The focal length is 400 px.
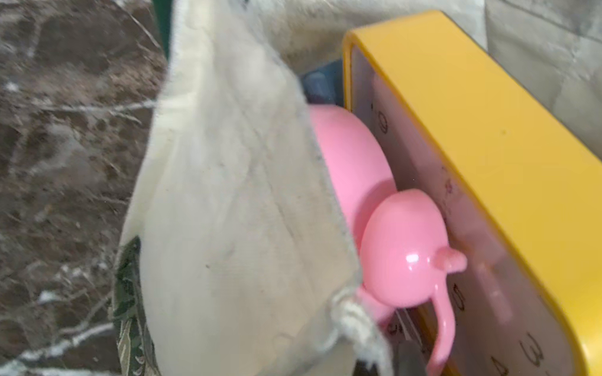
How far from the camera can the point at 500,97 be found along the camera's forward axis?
136mm

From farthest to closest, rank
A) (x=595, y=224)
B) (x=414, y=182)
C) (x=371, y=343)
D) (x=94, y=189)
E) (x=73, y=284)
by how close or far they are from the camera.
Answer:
(x=94, y=189) → (x=73, y=284) → (x=414, y=182) → (x=595, y=224) → (x=371, y=343)

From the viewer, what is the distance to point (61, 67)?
1.210ft

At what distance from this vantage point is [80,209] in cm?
32.8

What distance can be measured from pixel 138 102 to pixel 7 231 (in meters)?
0.118

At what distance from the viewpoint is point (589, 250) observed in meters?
0.103

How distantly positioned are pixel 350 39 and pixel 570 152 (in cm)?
9.6

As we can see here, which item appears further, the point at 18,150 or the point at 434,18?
the point at 18,150

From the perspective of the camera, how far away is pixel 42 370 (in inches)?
11.56

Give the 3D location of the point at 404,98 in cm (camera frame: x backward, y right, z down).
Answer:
(-14.1, 3.9, -3.1)

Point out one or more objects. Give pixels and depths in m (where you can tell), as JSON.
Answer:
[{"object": "yellow alarm clock", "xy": [530, 180], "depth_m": 0.117}, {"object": "pink twin-bell alarm clock", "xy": [375, 205]}]

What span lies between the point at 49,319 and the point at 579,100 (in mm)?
340

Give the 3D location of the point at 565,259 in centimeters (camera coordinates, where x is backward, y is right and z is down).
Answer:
(-10.3, 7.6, 2.0)

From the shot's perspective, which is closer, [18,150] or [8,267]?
[8,267]

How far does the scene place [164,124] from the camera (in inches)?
6.43

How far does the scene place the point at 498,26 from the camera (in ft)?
0.586

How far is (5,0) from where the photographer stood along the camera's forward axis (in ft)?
1.282

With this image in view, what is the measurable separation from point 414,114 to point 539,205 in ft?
0.168
